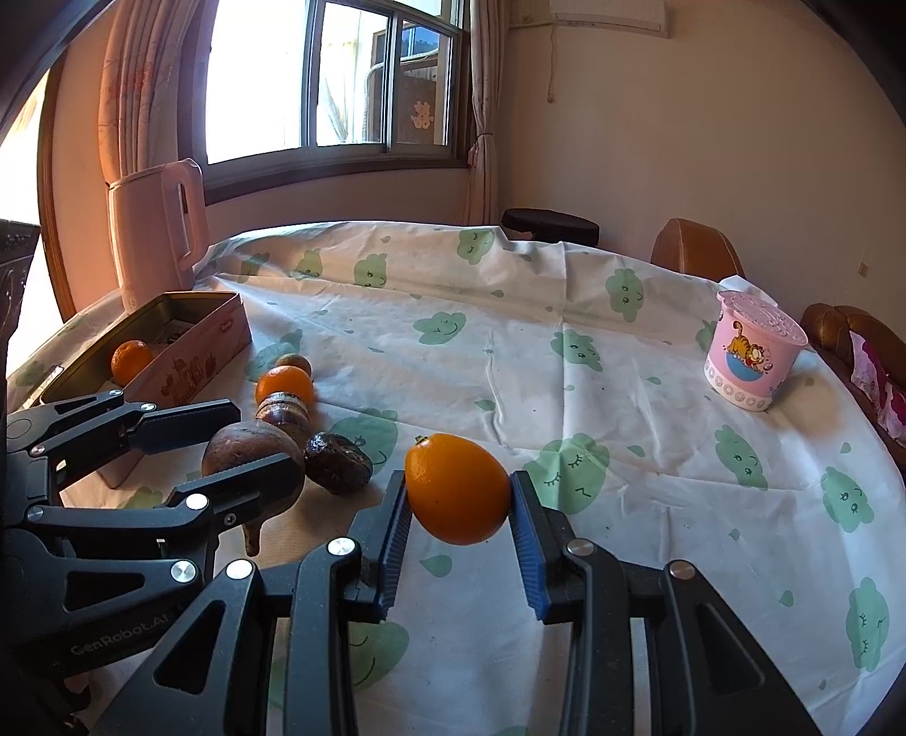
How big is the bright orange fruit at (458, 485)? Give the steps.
Real size ≈ 3.6 cm
Opposite edges: (456, 436), (461, 546)
Size in the image = √((461 − 456)² + (546 − 436)²) = 110 px
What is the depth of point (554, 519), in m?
0.091
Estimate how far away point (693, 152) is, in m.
1.404
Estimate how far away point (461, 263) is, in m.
0.365
